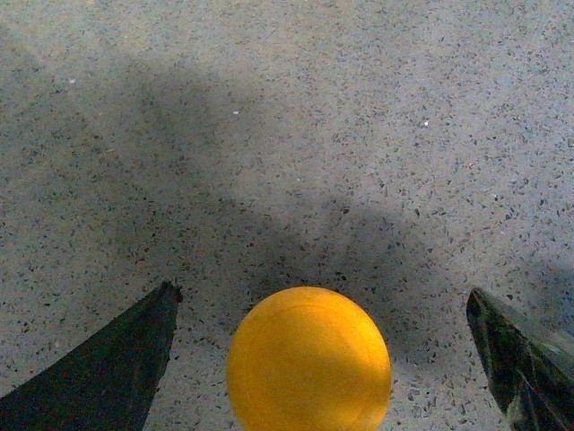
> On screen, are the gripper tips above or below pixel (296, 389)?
above
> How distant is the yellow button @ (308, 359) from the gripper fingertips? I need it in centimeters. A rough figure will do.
3
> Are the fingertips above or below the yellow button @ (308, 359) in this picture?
above
